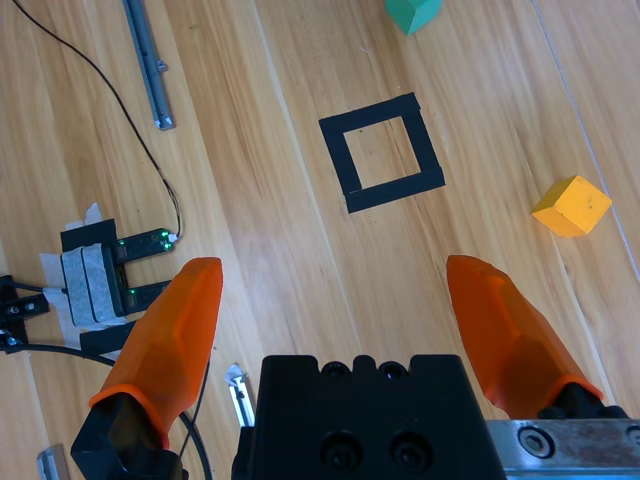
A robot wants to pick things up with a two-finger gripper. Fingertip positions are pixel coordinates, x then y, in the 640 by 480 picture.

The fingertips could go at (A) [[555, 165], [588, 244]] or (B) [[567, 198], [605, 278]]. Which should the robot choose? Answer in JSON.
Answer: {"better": "A", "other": "finger_hits_object"}

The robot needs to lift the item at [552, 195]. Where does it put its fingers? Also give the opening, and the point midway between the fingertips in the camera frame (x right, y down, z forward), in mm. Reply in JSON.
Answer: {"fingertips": [[539, 245], [573, 168]], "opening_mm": 85, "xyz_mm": [233, -41, 382]}

